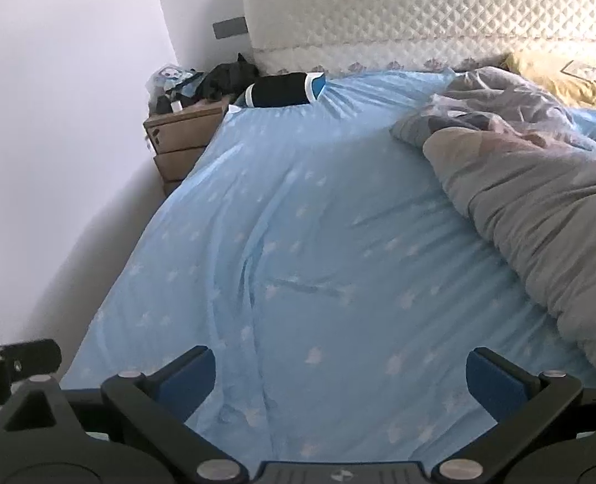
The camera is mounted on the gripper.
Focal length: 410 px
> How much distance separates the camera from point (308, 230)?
approx. 0.914 meters
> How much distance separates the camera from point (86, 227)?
approx. 1.387 meters
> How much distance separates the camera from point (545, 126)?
approx. 0.834 meters
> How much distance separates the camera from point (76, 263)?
approx. 1.330 meters
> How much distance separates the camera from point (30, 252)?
approx. 1.125 meters
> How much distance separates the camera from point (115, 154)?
approx. 1.538 meters
